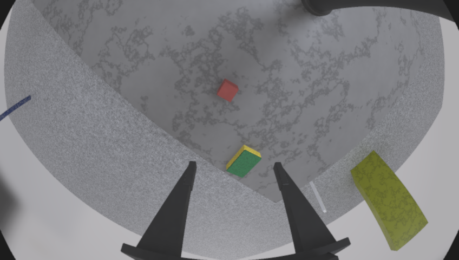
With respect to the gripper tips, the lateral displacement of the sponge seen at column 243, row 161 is 41 mm to the right.
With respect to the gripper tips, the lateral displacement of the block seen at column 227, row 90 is 7 mm to the left.
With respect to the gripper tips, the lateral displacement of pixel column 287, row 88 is 148 mm to the right.
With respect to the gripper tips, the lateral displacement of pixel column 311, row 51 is 208 mm to the right.
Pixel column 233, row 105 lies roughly 285 mm from the fingertips.
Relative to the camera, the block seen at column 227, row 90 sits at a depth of 340 mm.
